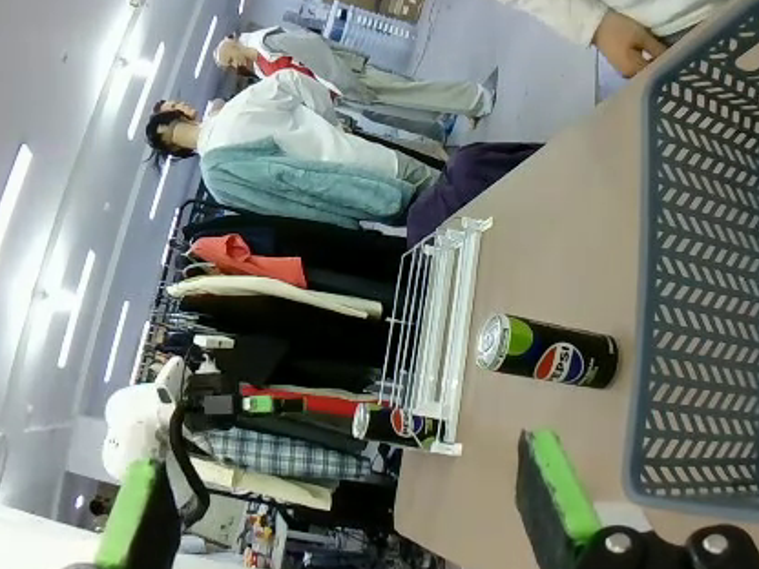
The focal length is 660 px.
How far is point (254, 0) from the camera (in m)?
5.988
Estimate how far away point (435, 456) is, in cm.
101.8
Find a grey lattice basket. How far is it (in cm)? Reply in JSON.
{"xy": [690, 327], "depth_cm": 42.0}
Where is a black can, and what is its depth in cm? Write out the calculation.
Position in the image: (546, 349)
Edges: (542, 380), (553, 325)
Apparent size = sqrt((553 - 542)^2 + (380 - 325)^2) = 56 px
Real size: about 5.4 cm
Depth = focal length * real size / apparent size = 660 * 5.4 / 56 = 63.6 cm
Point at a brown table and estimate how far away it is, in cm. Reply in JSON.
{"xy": [579, 236], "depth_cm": 75.4}
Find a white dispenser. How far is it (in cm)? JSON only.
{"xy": [435, 309], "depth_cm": 116.5}
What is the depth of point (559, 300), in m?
0.763
